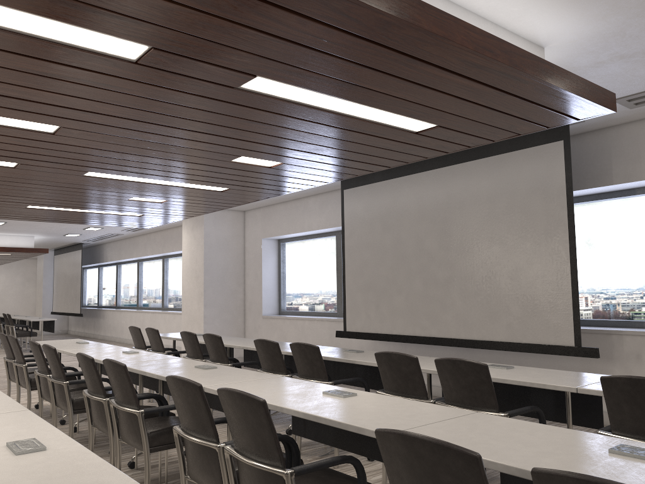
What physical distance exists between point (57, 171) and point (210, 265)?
5.38 meters

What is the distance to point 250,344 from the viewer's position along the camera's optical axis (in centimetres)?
603

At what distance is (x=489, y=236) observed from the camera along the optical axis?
5858mm

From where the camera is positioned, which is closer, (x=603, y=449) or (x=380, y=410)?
(x=603, y=449)

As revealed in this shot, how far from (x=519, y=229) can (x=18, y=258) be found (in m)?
15.3

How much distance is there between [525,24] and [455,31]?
3.59 feet

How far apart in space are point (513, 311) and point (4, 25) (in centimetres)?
487

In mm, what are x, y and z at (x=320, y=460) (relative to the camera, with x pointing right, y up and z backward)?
(-6, -887, -2267)

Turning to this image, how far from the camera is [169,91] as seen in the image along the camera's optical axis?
312cm

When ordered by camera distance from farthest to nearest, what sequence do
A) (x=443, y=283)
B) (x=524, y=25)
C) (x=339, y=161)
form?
(x=443, y=283) > (x=339, y=161) > (x=524, y=25)

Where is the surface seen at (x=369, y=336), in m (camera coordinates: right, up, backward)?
(0.60, -1.20, -7.15)

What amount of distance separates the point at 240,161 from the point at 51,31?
2469mm

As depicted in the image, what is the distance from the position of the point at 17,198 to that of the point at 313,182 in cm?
352

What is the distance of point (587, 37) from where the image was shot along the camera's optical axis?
3.57 m

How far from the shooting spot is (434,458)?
4.95 ft

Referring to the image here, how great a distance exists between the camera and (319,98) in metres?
3.31

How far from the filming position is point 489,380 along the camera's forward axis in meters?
3.13

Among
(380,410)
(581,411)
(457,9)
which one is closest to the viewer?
(380,410)

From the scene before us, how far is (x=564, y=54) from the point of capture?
3829 millimetres

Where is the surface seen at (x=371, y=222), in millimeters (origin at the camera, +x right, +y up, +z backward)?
(633, 260, -7238)

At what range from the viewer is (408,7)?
236 cm

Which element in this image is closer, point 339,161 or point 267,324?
point 339,161
